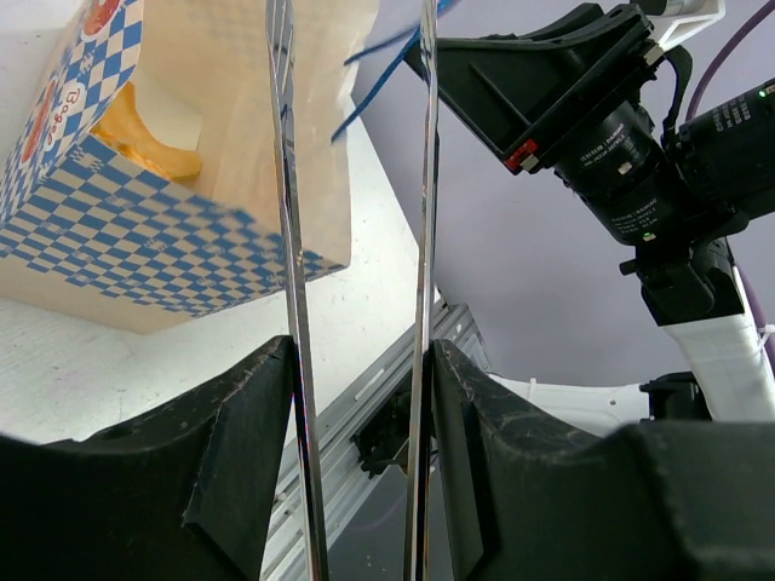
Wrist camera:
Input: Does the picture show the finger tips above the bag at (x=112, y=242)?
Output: No.
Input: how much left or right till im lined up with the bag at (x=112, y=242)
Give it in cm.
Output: Left by 14.9 centimetres.
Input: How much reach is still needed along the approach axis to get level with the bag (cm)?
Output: 11.3 centimetres.
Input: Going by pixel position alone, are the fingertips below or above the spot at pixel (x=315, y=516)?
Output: Above.
